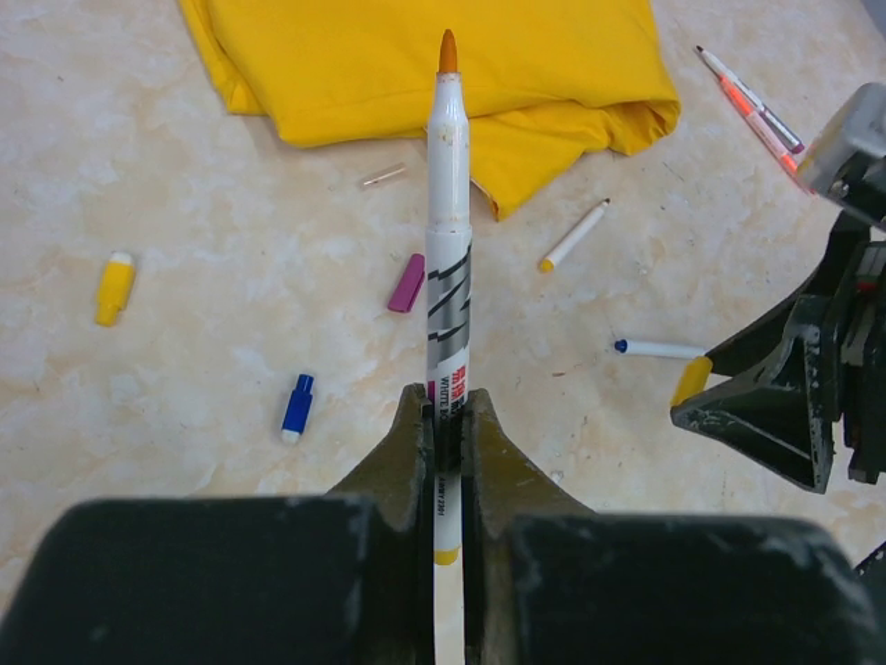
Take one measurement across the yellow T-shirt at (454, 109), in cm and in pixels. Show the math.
Real span: about 31.9 cm
Opposite edges: (229, 109), (679, 109)
Span in pixels = 679 - 229 = 450 px
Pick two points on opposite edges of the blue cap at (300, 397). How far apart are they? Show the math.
Real span: about 3.2 cm
Opposite edges: (291, 432), (307, 376)
Span in pixels = sqrt((307 - 291)^2 + (432 - 376)^2) = 58 px
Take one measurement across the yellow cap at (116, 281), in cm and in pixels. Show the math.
Real span: about 4.1 cm
Opposite edges: (104, 324), (125, 252)
Span in pixels = sqrt((125 - 104)^2 + (324 - 252)^2) = 75 px
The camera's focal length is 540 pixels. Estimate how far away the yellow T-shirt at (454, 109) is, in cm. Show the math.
Depth = focal length * real span / span in pixels = 540 * 31.9 / 450 = 38.3 cm
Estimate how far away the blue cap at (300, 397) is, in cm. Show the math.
Depth = focal length * real span / span in pixels = 540 * 3.2 / 58 = 29.8 cm
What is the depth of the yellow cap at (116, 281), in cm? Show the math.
Depth = focal length * real span / span in pixels = 540 * 4.1 / 75 = 29.5 cm
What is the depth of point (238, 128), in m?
0.35
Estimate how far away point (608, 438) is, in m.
0.37
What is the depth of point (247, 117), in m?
0.35
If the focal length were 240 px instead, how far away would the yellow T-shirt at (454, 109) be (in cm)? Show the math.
Depth = focal length * real span / span in pixels = 240 * 31.9 / 450 = 17.0 cm
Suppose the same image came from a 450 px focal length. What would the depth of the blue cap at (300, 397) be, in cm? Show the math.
Depth = focal length * real span / span in pixels = 450 * 3.2 / 58 = 24.8 cm
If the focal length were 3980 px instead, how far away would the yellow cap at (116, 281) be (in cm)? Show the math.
Depth = focal length * real span / span in pixels = 3980 * 4.1 / 75 = 217.6 cm
